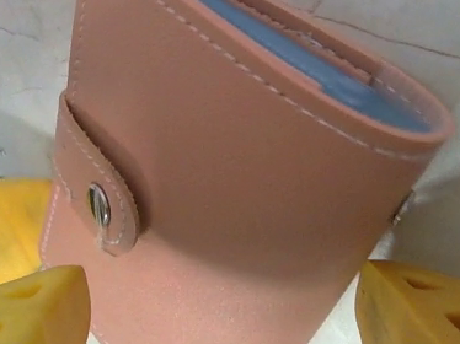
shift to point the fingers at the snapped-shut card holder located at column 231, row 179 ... Right 2 mm, up 23 mm
